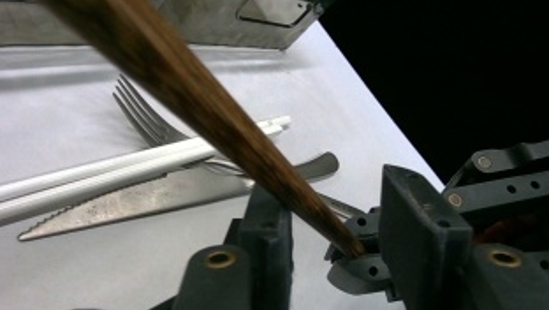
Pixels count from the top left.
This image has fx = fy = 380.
- viewer distance to the knife located at x=145, y=199: 0.190 metres
- viewer distance to the fork located at x=139, y=108: 0.218 metres
- viewer distance to pixel x=248, y=295: 0.061 metres
- viewer distance to pixel x=319, y=280: 0.237 metres
- viewer distance to pixel x=55, y=140: 0.180 metres
- viewer distance to pixel x=417, y=296: 0.074 metres
- pixel x=377, y=150 camera depth: 0.403 metres
